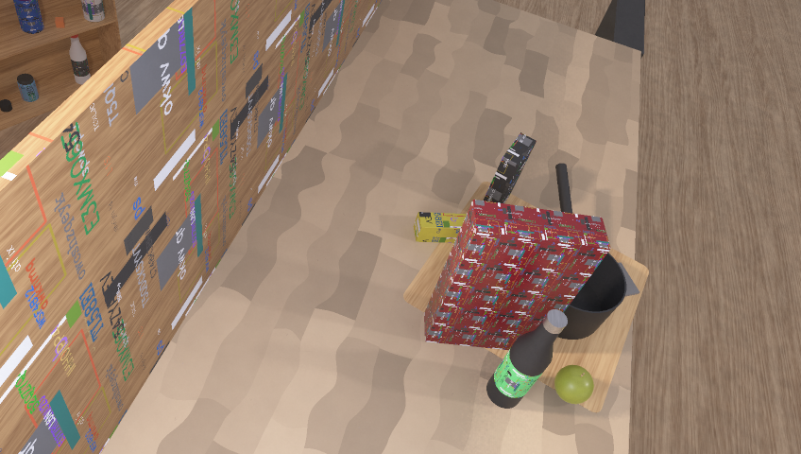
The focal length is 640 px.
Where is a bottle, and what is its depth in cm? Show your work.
Location: (525, 361)
Opposite edges: (512, 345), (543, 370)
Span in the image = √((543 - 512)² + (370 - 345)²) = 40 px
True span ≈ 5.7 cm
Distance = focal length · true span / span in the image = 640 · 5.7 / 40 = 91.2 cm
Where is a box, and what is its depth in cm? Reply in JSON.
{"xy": [510, 169], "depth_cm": 120.3}
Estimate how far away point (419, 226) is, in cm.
120.6
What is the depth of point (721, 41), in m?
4.083
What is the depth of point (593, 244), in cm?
89.4
